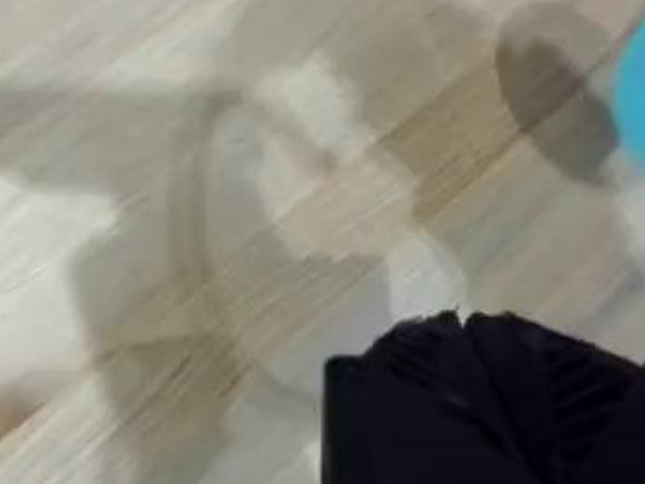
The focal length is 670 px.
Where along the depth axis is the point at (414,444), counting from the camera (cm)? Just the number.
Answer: 13.9
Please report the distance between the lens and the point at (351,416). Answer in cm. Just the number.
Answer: 14.7
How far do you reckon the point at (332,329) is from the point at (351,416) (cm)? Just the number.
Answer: 16.4
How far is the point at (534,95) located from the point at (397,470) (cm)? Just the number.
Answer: 26.1
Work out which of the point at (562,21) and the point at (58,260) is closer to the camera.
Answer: point at (58,260)
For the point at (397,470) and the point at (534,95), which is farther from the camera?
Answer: point at (534,95)
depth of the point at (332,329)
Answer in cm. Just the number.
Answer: 31.0
